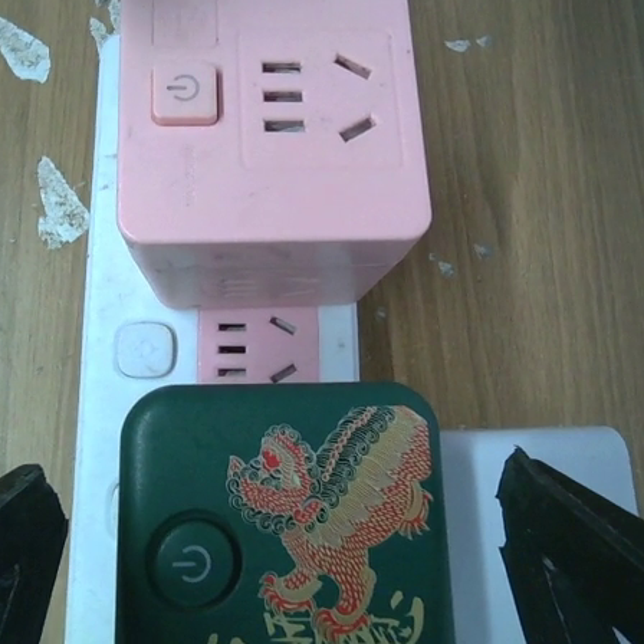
- Measured horizontally, which is nearer the right border of the photo: the dark green block at column 322, row 506 or the round power button at column 194, row 558?
A: the dark green block
B: the round power button
- A
- In a left-right flipped copy of this picture, which side would the round power button at column 194, row 558 be on relative to the dark green block at column 322, row 506, left or right?
A: left
B: right
- B
